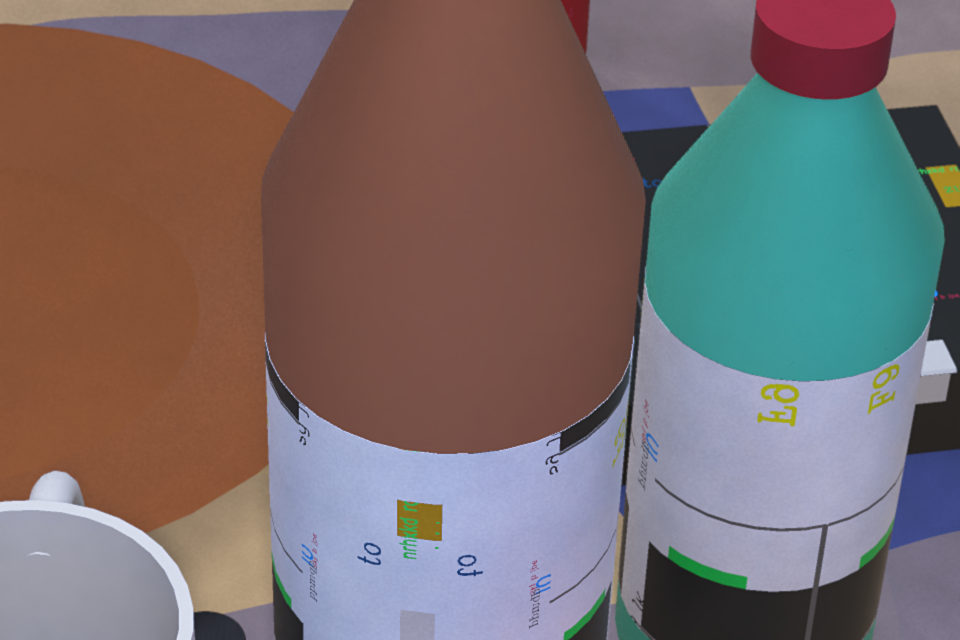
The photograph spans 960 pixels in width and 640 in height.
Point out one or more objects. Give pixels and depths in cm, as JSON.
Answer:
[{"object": "bottle", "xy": [780, 347], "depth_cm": 58.7}]

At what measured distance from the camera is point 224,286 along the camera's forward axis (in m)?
0.78

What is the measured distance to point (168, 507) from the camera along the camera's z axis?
0.69 metres

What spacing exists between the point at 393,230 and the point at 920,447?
0.29 m

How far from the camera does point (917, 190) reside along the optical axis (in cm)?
59.3

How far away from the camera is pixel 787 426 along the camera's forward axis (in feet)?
1.98

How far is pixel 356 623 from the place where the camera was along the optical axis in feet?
1.83

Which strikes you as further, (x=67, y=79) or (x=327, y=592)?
(x=67, y=79)

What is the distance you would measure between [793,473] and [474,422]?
123 mm

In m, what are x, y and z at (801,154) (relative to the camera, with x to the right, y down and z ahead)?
(0.070, -0.036, 0.574)

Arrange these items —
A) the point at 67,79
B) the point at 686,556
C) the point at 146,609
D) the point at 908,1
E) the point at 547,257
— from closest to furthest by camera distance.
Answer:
1. the point at 547,257
2. the point at 146,609
3. the point at 686,556
4. the point at 67,79
5. the point at 908,1

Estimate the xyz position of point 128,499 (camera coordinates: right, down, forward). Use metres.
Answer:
(-0.093, 0.047, 0.698)

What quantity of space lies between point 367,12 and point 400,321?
0.190 ft

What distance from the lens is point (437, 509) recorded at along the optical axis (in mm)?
528

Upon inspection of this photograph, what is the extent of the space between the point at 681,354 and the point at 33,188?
0.29 metres

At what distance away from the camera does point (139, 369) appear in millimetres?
755

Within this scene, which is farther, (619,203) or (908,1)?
(908,1)

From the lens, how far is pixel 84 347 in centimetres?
76.2
